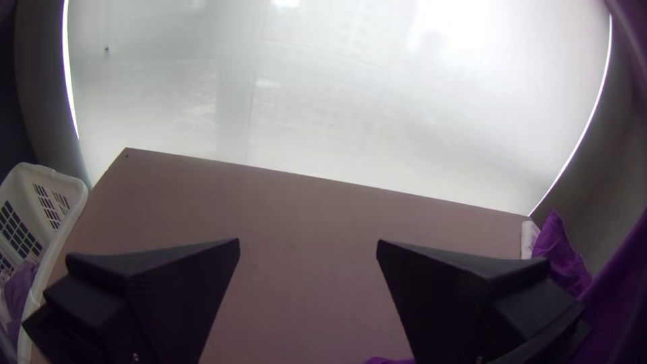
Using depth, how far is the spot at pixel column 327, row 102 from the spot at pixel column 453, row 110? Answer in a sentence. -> They're about 12.1 inches apart.
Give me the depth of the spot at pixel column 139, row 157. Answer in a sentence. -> That's 14.2 inches.
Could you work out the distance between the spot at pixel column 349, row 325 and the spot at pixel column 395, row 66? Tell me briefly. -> approx 18.0 inches
